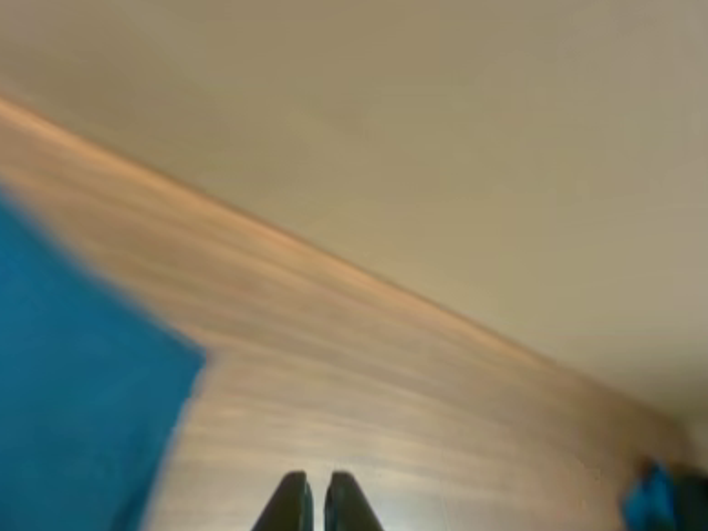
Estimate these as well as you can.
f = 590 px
depth reading for the surface at [661, 143] (centimeters): 36.8
the surface at [234, 300] depth estimate (centimeters): 40.0
the surface at [427, 307] depth (from camera) (centimeters): 56.4
the surface at [422, 223] distance from viewpoint (centimeters): 45.4
distance from the surface at [663, 300] to the surface at [422, 223] (centimeters): 27.3
